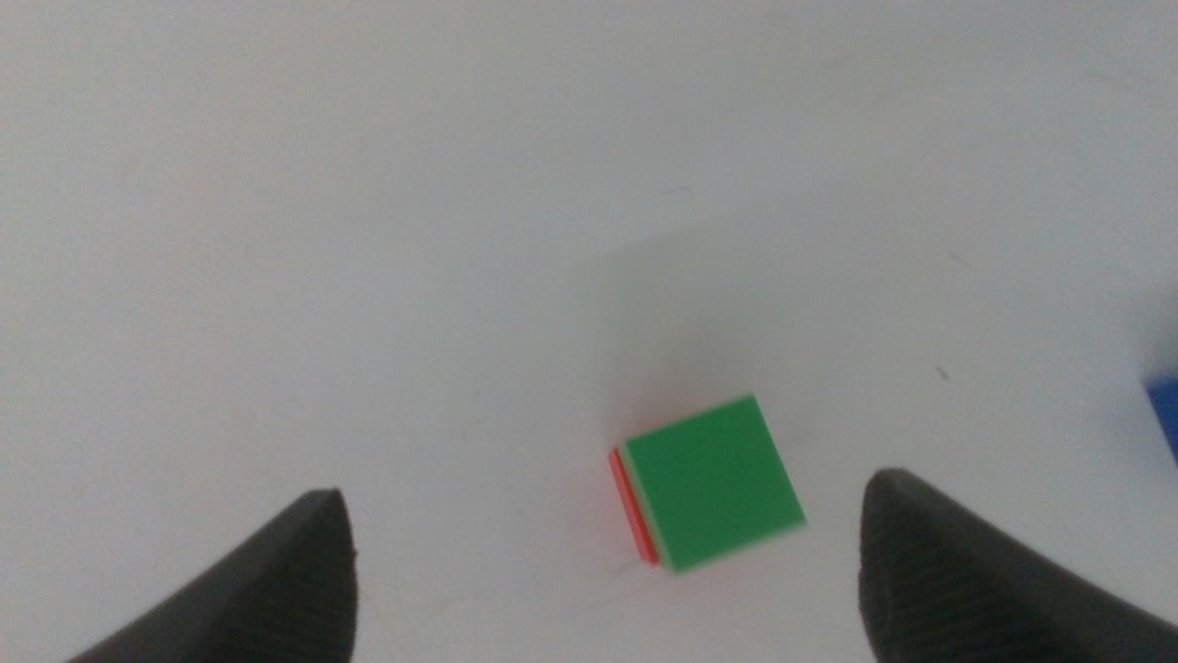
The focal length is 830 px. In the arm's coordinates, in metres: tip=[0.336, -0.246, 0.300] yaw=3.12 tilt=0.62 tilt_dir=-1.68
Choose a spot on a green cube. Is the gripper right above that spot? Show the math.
Green cube: at (711, 483)
Going straight down, the gripper lands at: (572, 547)
Error right in the picture ≈ 0.043 m
Error up in the picture ≈ 0.019 m
Picture right, in the arm's axes = (cos(yaw), sin(yaw)) = (cos(3.12), sin(3.12)) = (-1.000, 0.022)
Picture up, in the arm's axes = (-sin(yaw), cos(yaw)) = (-0.022, -1.000)
Move = error right × picture right + error up × picture up = 0.043 × (-1.000, 0.022) + 0.019 × (-0.022, -1.000) = (-0.043, -0.018) m
Goal = tip + move = (0.336, -0.246) + (-0.043, -0.018) = (0.293, -0.264) m
Length of the move = √((-0.043)² + (-0.018)²) = 0.047 m
Lined up (within 0.02 m)? 0.047 ≥ 0.02, so no
